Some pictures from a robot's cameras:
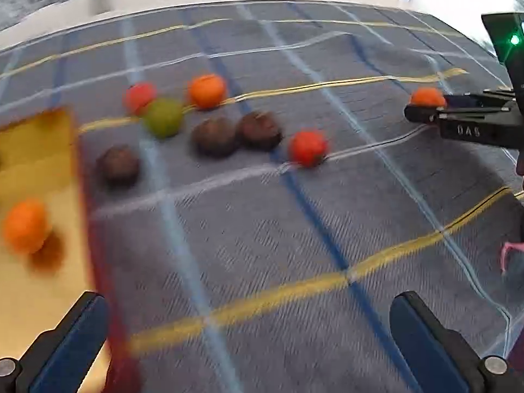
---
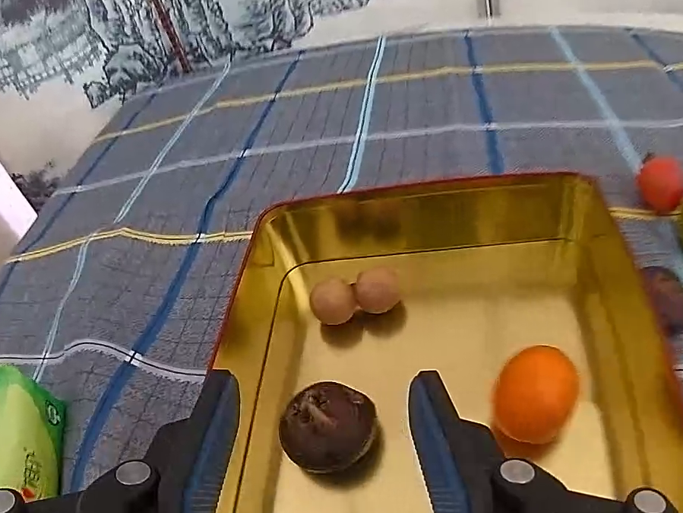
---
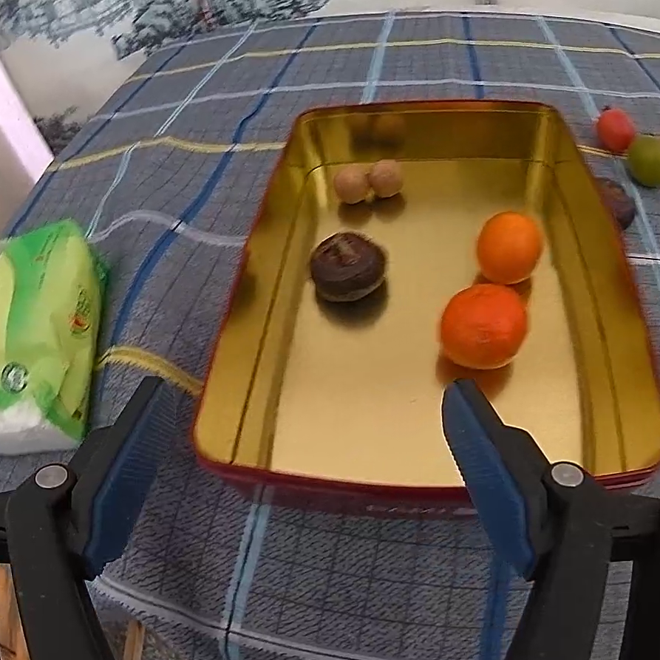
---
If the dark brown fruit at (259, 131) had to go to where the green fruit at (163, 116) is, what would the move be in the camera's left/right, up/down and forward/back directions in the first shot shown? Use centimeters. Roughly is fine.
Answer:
8 cm to the left / 1 cm up / 0 cm back
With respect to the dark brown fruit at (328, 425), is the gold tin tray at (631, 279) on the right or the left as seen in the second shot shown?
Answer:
right
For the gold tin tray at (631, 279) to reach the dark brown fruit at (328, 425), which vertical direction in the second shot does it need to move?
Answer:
down
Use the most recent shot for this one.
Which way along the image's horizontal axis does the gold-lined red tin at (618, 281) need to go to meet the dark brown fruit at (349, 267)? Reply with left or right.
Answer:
left
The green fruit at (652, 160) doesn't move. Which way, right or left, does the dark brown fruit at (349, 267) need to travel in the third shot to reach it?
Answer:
right
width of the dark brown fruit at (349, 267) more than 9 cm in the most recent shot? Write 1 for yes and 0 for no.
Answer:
0
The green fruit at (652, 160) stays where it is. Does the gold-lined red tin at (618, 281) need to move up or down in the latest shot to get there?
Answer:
up
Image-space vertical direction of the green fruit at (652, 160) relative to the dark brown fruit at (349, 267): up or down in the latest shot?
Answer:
up
